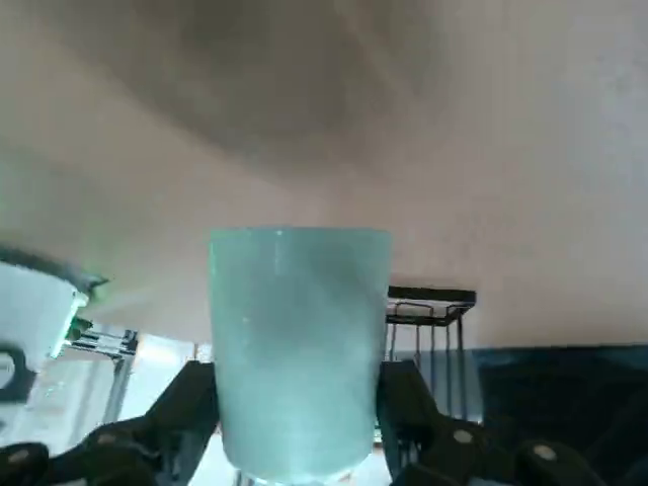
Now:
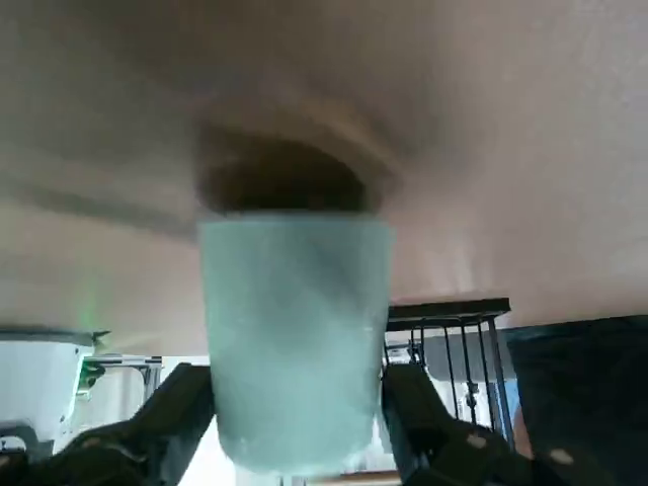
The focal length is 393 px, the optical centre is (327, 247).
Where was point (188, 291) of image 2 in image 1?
[196, 227]
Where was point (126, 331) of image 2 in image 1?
[120, 285]
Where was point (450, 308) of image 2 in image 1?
[421, 293]
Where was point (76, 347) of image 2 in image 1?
[73, 291]
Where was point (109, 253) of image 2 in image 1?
[146, 160]
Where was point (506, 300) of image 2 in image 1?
[474, 293]
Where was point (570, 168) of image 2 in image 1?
[513, 117]
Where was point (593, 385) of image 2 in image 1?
[552, 411]
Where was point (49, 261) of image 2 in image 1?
[93, 163]
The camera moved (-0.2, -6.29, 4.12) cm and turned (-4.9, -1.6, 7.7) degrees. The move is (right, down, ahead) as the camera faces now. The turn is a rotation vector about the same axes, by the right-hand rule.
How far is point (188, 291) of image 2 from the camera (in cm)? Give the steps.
Match in image 1: (196, 227)
Lens distortion: small
Without the rotation = (196, 227) rotated by (4.9, 1.6, -7.7) degrees = (204, 211)
Parallax in y = 211 - 291 = -80 px
Pixels from centre = 211 - 247 = -36 px
Depth = (focal length × move down - pixels from centre × move ahead) / parallax = (393 × (-6.29) - (-36) × 4.12) / (-80) = (-2471.97 - (-148.32)) / (-80) = -2323.65 / (-80) = 29.0 cm
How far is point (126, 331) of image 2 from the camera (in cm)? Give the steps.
Match in image 1: (120, 285)
Lens distortion: small
Without the rotation = (120, 285) rotated by (4.9, 1.6, -7.7) degrees = (140, 277)
Parallax in y = 277 - 331 = -54 px
Pixels from centre = 277 - 247 = 30 px
Depth = (focal length × move down - pixels from centre × move ahead) / parallax = (393 × (-6.29) - 30 × 4.12) / (-54) = (-2471.97 - 123.6) / (-54) = -2595.57 / (-54) = 48.1 cm
